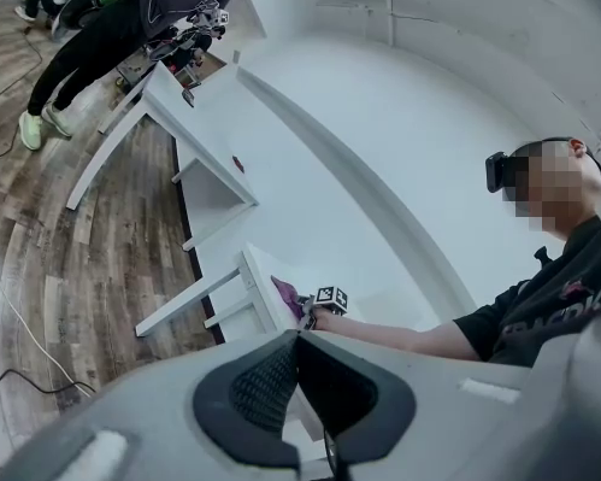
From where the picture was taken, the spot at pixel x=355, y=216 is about 1126 mm away.
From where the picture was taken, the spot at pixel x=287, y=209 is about 1258 mm away.
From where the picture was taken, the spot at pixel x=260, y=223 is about 1270 mm away.
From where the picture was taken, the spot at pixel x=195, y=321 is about 1028 mm away.
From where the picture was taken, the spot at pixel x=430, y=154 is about 970 mm away.
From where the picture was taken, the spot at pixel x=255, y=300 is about 532 mm away.
